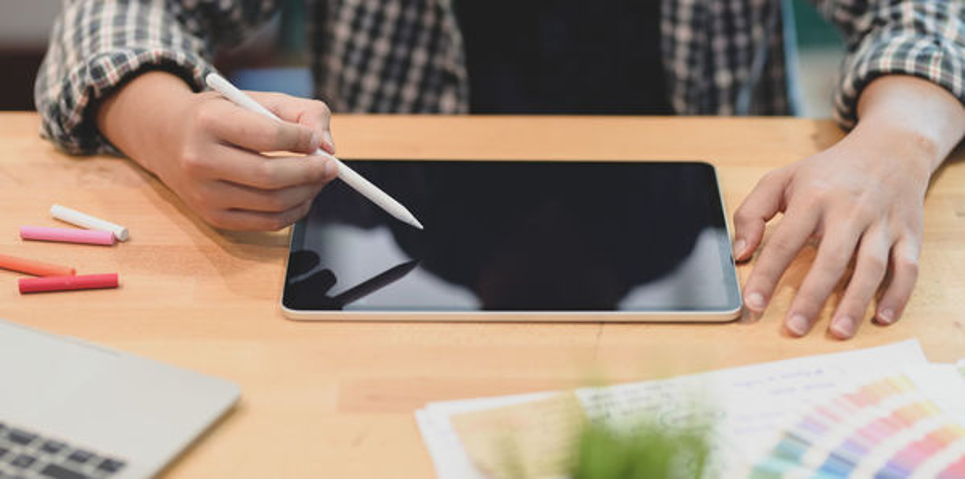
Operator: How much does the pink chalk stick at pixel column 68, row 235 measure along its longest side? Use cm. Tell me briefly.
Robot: Estimated 6.1 centimetres.
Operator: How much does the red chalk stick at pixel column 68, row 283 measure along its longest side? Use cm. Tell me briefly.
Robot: Estimated 6.0 centimetres.
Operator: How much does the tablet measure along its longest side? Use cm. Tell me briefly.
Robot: Estimated 27.8 centimetres.
